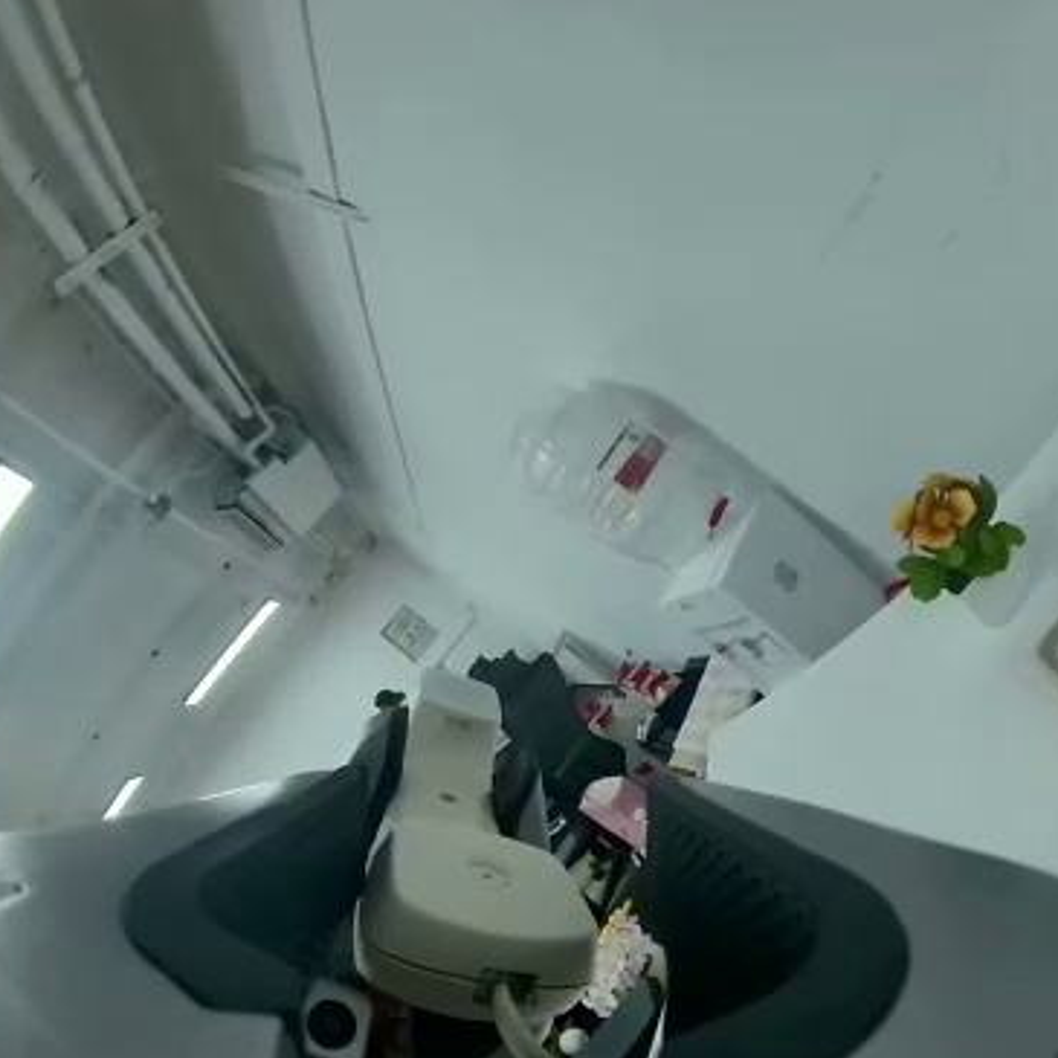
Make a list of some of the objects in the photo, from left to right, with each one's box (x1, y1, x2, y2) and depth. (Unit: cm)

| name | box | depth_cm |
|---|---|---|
| white box | [246, 441, 342, 536] | 298.4 |
| clear plastic bottle | [513, 383, 754, 568] | 88.4 |
| white box | [661, 493, 884, 693] | 79.8 |

